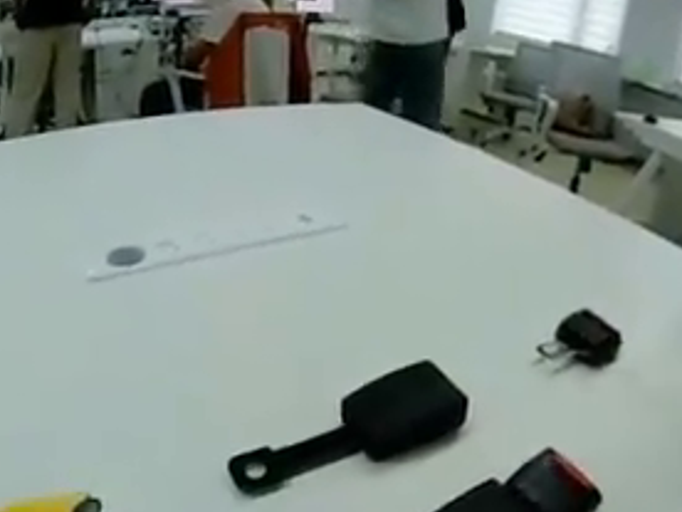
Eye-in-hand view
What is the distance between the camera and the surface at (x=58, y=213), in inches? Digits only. 22.2
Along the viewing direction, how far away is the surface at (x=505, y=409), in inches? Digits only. 14.0
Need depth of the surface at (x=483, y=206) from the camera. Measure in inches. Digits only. 27.9
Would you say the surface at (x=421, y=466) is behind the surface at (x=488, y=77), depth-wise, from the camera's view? no
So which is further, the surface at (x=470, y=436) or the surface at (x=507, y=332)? surface at (x=507, y=332)
